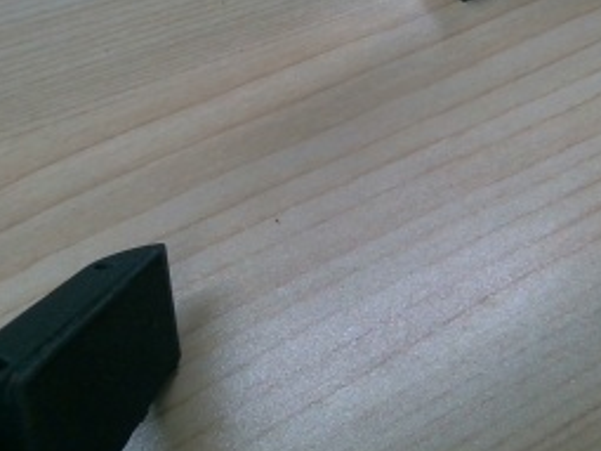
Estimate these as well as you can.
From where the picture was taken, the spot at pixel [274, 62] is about 16.0 cm away.
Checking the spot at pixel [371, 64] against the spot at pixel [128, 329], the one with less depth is the spot at pixel [128, 329].
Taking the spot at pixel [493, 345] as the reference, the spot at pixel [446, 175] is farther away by 2.2 cm.
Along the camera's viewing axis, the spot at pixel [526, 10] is 15.9 cm out.
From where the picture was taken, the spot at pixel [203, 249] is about 13.4 cm away.
